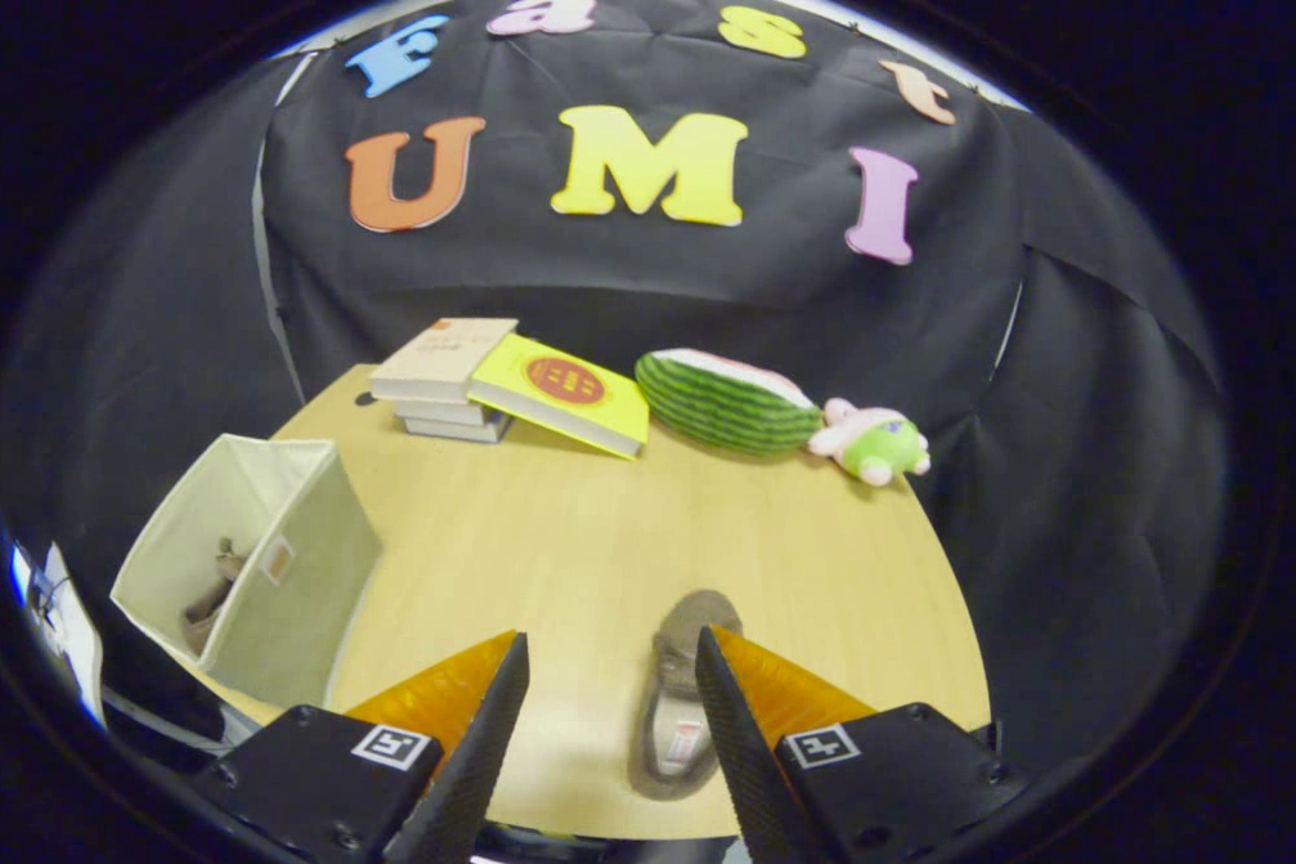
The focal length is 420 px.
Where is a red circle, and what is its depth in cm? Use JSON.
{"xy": [561, 377], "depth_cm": 62.1}
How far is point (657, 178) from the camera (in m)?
0.55
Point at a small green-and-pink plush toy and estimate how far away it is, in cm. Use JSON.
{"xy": [870, 439], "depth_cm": 54.0}
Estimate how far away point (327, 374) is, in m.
0.87
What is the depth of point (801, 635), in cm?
36.4
